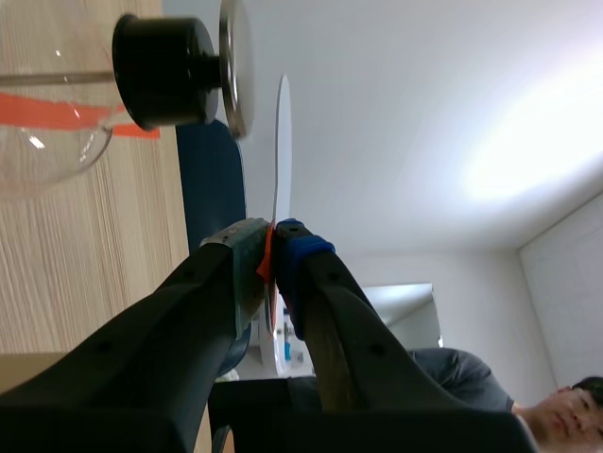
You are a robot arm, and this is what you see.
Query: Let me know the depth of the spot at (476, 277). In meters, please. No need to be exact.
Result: I'd say 2.80 m.
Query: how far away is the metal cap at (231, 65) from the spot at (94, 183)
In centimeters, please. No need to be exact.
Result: My estimate is 25 cm.
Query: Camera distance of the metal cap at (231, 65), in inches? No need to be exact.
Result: It's roughly 4 in from the lens.
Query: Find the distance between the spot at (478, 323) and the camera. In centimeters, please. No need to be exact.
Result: The spot at (478, 323) sits about 268 cm away.
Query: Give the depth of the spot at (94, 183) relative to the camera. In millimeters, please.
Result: Close to 310 mm.
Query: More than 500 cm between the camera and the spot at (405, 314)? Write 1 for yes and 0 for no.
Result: 0
